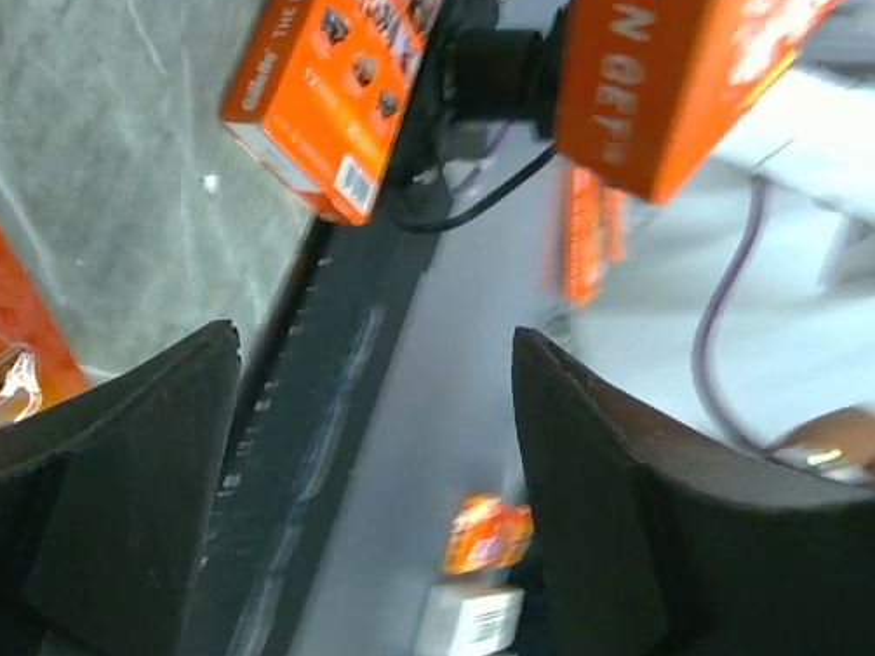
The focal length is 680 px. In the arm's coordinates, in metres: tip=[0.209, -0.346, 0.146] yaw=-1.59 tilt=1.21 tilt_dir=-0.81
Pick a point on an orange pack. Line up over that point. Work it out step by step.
Orange pack: pixel (317, 98)
Where the gripper would land: (31, 283)
Gap right in the image ~ 0.135 m
Gap up in the image ~ 0.064 m
Image right, in the arm's axes = (cos(yaw), sin(yaw)) = (cos(-1.59), sin(-1.59)) = (-0.019, -1.000)
Image up, in the arm's axes = (-sin(yaw), cos(yaw)) = (1.000, -0.019)
Move = gap right * image right + gap up * image up = 0.135 * (-0.019, -1.000) + 0.064 * (1.000, -0.019) = (0.061, -0.136) m
New position = tip + move = (0.209, -0.346) + (0.061, -0.136) = (0.270, -0.482) m
Length of the move = sqrt(0.061**2 + (-0.136)**2) = 0.149 m
Lined up before moving (within 0.02 m)? 0.149 >= 0.02, so no
